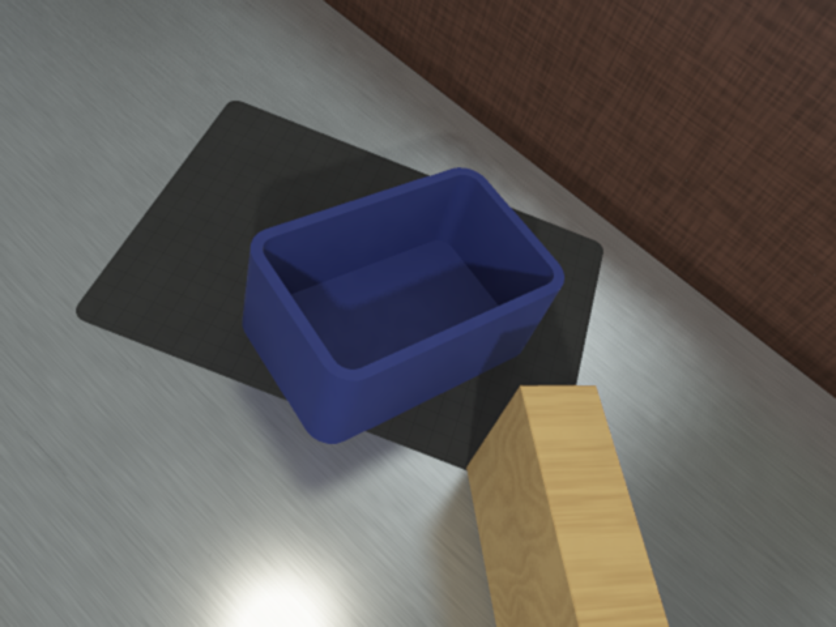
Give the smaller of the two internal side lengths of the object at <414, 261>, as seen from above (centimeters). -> 11.5 centimeters
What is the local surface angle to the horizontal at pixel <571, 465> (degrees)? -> 0 degrees
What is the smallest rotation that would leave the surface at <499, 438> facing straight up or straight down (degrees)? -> 90 degrees
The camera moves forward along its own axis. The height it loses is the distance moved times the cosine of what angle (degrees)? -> 38 degrees
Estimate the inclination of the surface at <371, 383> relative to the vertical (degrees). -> 1 degree
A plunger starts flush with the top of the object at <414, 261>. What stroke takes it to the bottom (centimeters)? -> 7.9 centimeters
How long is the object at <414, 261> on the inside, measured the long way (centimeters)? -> 18.6 centimeters
